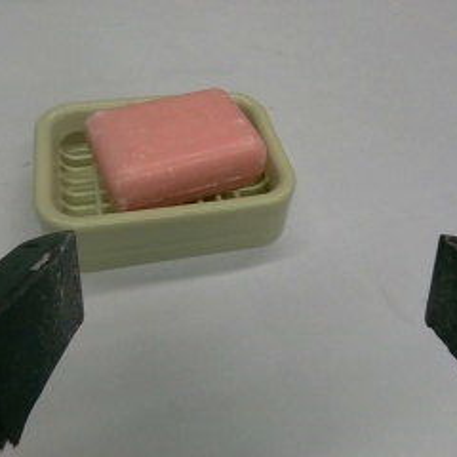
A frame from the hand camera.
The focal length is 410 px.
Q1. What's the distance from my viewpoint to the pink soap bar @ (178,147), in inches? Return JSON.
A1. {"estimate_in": 7.4}

